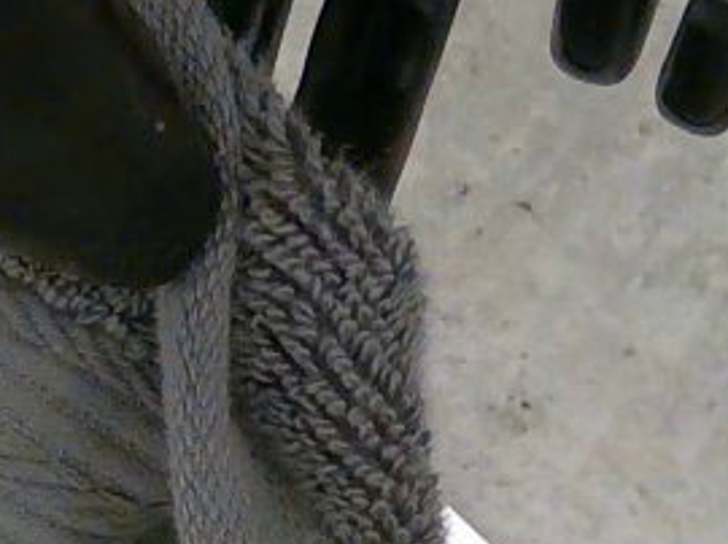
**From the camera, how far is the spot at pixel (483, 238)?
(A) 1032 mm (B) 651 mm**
B

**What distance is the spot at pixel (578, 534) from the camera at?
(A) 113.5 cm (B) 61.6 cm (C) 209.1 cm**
B

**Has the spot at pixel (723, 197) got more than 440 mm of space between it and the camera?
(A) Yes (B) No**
A

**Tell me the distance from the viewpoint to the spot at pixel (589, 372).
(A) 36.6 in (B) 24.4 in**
B

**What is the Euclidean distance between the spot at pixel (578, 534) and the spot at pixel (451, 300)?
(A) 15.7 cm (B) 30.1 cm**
A

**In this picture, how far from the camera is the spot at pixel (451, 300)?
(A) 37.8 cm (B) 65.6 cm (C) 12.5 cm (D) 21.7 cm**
B

